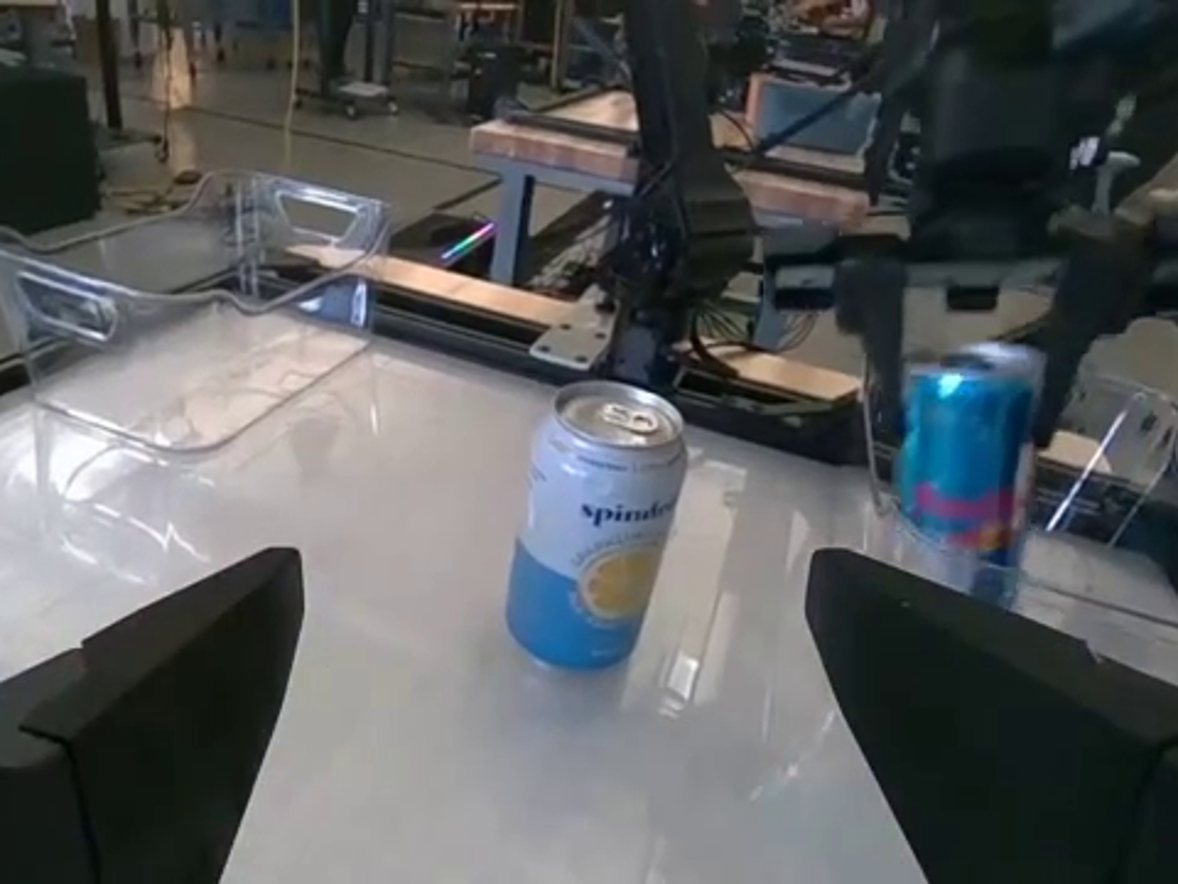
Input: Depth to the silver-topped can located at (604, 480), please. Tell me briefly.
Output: Around 12 inches.
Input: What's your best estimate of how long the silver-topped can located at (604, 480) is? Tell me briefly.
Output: close to 5 inches
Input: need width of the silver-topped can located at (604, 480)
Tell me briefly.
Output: roughly 2 inches
